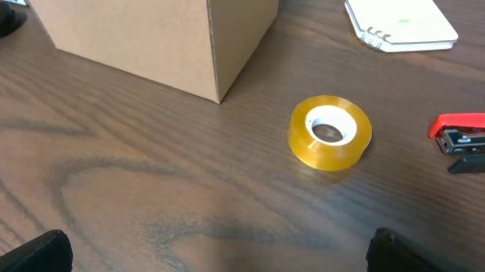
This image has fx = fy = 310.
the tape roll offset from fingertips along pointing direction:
147 mm
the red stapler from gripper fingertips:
213 mm
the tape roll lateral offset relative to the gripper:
81 mm to the right
